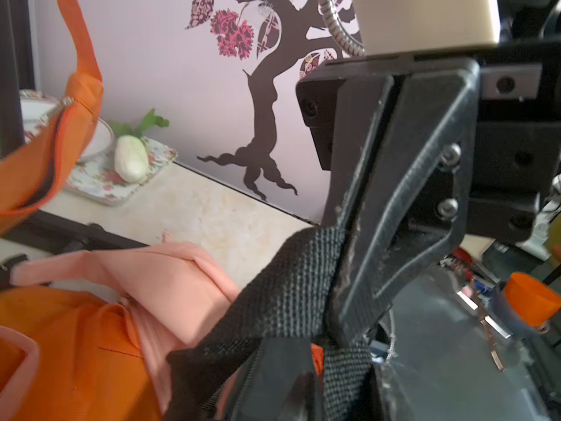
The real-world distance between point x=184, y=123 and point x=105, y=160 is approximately 19.1cm.
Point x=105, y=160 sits 65.0cm from the camera.
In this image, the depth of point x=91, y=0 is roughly 68.2cm.
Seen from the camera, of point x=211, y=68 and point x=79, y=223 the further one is point x=211, y=68.
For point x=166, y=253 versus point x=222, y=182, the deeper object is point x=222, y=182.
